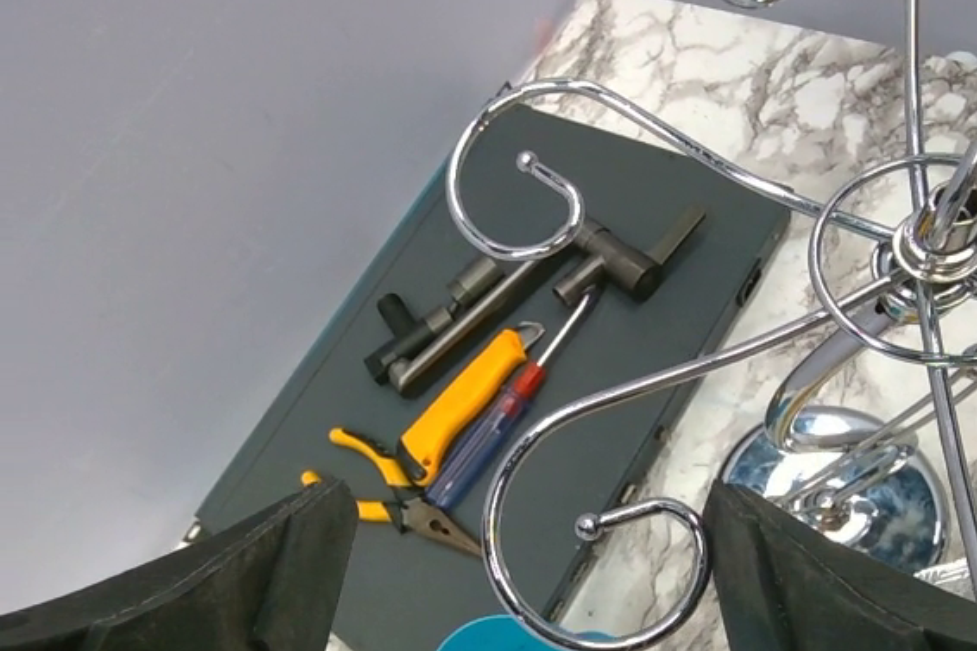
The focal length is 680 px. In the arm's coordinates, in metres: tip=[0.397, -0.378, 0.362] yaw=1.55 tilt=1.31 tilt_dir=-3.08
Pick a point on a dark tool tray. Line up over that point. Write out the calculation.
Dark tool tray: pixel (411, 589)
Spot straight below the gripper: (690, 642)
Error right in the image ≈ -0.183 m
Error up in the image ≈ 0.035 m
Image right, in the arm's axes = (cos(yaw), sin(yaw)) = (cos(1.55), sin(1.55)) = (0.021, 1.000)
Image up, in the arm's axes = (-sin(yaw), cos(yaw)) = (-1.000, 0.021)
Move = error right × image right + error up × image up = -0.183 × (0.021, 1.000) + 0.035 × (-1.000, 0.021) = (-0.039, -0.182) m
Goal = tip + move = (0.397, -0.378) + (-0.039, -0.182) = (0.358, -0.560) m
Distance to move = √((-0.039)² + (-0.182)²) = 0.186 m
Lined up already (within 0.02 m)? 0.186 ≥ 0.02, so no
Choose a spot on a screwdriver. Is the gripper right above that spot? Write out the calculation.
Screwdriver: pixel (480, 442)
Spot straight below the gripper: (690, 642)
Error right in the image ≈ -0.128 m
Error up in the image ≈ 0.129 m
Image right, in the arm's axes = (cos(yaw), sin(yaw)) = (cos(1.55), sin(1.55)) = (0.021, 1.000)
Image up, in the arm's axes = (-sin(yaw), cos(yaw)) = (-1.000, 0.021)
Move = error right × image right + error up × image up = -0.128 × (0.021, 1.000) + 0.129 × (-1.000, 0.021) = (-0.132, -0.125) m
Goal = tip + move = (0.397, -0.378) + (-0.132, -0.125) = (0.265, -0.503) m
Distance to move = √((-0.132)² + (-0.125)²) = 0.182 m
Lined up (within 0.02 m)? 0.182 ≥ 0.02, so no
